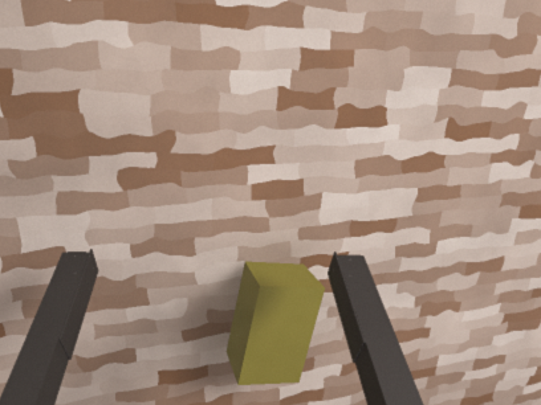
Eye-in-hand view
The block at pixel (x=273, y=322) is at a depth of 16.7 centimeters.
The spot at pixel (x=332, y=84) appears at a camera distance of 16.3 centimeters.
Looking through the camera, the spot at pixel (x=182, y=78) is about 13.9 centimeters away.
The camera is separated from the spot at pixel (x=413, y=99) by 18.1 centimeters.
Relative to the camera, the spot at pixel (x=198, y=225) sits at a depth of 16.3 centimeters.
